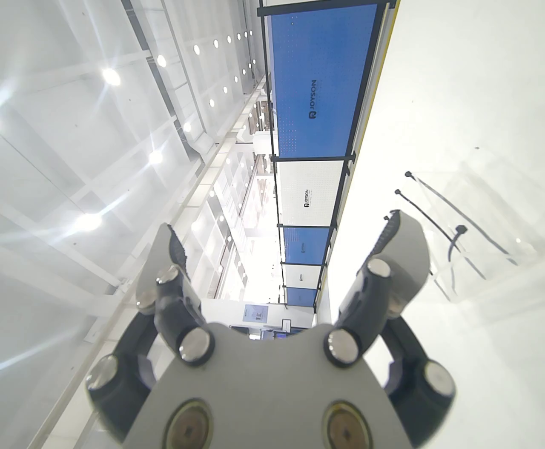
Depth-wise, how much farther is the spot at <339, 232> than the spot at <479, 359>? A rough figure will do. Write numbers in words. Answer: fifty-two centimetres
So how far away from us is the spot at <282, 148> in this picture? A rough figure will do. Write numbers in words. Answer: two hundred fifty-one centimetres
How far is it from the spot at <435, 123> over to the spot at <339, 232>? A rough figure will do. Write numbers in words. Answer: forty-nine centimetres
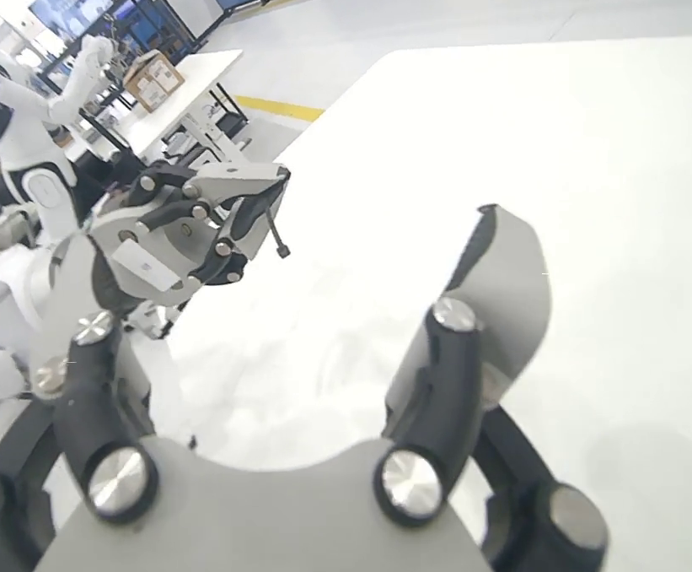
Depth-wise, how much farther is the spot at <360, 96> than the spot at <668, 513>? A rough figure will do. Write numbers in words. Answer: thirty-five centimetres
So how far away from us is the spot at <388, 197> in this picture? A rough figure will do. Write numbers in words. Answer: forty-four centimetres
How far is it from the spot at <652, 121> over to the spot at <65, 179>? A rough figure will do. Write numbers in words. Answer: one hundred eighty-three centimetres
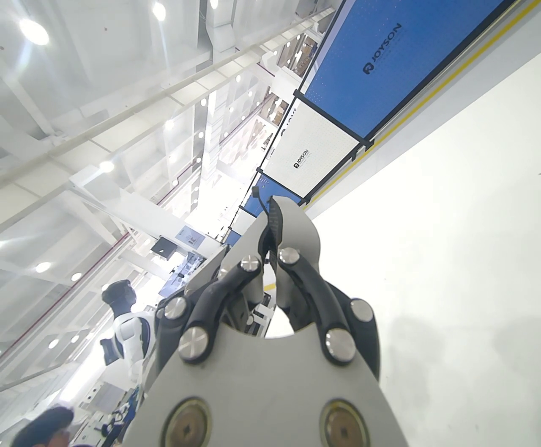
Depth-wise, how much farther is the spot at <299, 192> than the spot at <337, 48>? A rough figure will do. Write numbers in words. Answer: one hundred thirty-eight centimetres
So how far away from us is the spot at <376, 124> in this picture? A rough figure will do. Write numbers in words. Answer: two hundred twelve centimetres
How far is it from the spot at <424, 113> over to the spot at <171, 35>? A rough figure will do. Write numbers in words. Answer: seven hundred eighty-four centimetres
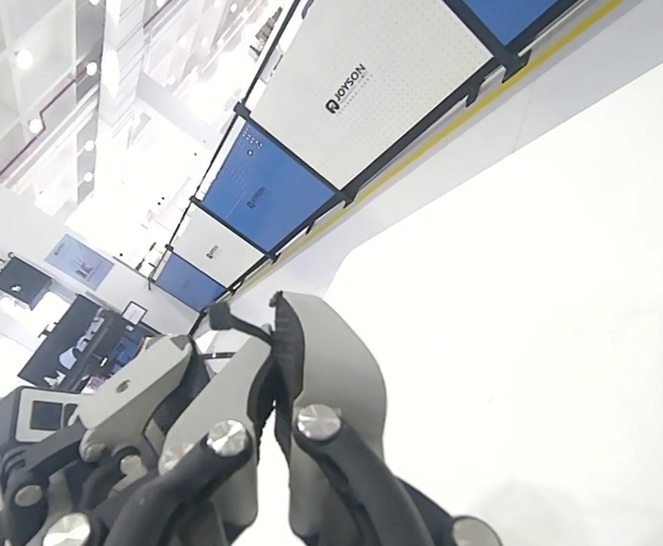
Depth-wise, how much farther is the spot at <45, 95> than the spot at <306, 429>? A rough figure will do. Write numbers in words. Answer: six hundred eighty-four centimetres
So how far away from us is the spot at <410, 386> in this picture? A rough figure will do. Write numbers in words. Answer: thirty-eight centimetres
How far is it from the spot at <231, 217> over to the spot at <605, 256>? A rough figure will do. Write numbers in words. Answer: three hundred sixty-eight centimetres
